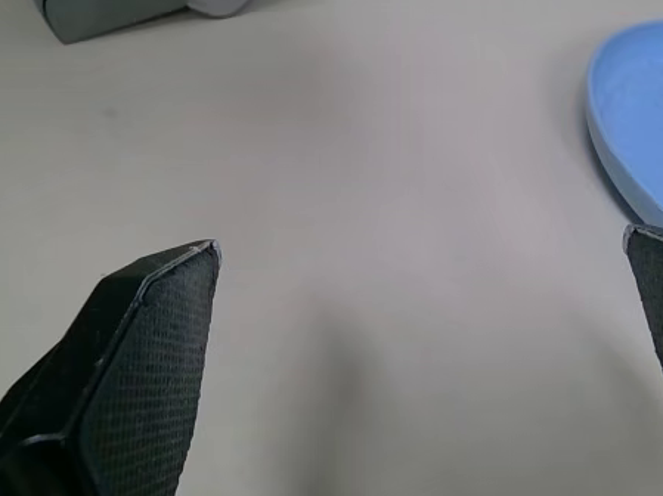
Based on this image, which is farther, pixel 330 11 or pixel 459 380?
pixel 330 11

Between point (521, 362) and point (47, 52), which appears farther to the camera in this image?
point (47, 52)

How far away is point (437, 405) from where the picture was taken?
167mm

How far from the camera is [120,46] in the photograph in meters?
0.257

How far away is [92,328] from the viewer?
69 millimetres

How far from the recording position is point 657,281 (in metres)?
0.090

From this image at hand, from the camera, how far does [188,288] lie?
0.293 feet

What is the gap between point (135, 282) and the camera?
3.01 inches

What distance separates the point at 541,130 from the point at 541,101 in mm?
24

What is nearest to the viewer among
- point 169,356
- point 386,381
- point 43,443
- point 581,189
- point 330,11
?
point 43,443

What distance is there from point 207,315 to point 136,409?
1.17 inches

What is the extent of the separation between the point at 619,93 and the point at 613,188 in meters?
0.065

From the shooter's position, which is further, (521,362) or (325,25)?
(325,25)

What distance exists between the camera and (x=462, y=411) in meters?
0.166

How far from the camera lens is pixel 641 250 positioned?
9.5 cm

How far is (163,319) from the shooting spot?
0.078m

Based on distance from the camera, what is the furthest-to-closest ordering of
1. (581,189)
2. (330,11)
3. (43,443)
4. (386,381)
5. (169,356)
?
(330,11) > (581,189) > (386,381) > (169,356) > (43,443)

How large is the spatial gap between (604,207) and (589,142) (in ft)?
0.137

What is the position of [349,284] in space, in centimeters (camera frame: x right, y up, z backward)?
(0.6, -1.2, -18.9)

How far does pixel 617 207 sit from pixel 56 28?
24.2cm

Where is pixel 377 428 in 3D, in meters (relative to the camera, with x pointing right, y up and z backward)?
(0.013, -0.049, -0.161)

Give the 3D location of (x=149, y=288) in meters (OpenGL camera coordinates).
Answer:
(-0.023, -0.005, -0.076)
